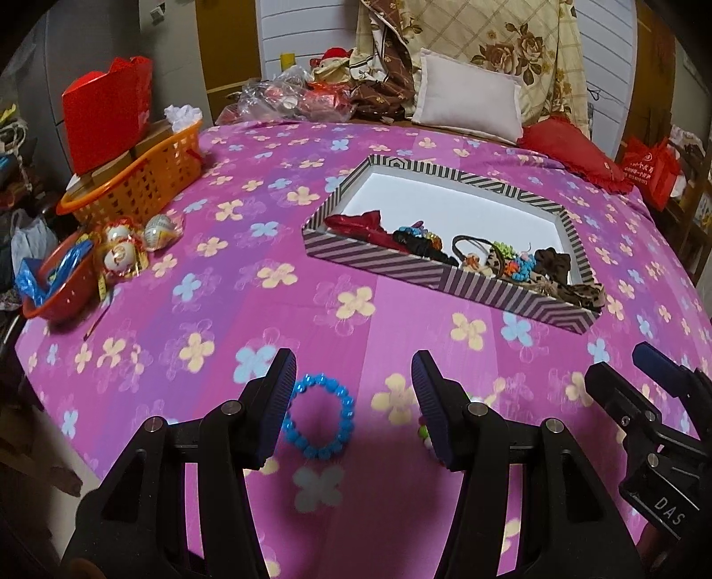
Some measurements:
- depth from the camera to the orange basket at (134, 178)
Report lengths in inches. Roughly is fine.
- 12 inches
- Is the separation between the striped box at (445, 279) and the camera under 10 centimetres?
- no
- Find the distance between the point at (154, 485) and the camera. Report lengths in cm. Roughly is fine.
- 4 centimetres
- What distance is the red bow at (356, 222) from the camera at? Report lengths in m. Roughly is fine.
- 0.30 metres
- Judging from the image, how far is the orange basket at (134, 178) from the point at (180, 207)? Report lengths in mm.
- 108 millimetres
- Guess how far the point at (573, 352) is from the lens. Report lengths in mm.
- 204 millimetres
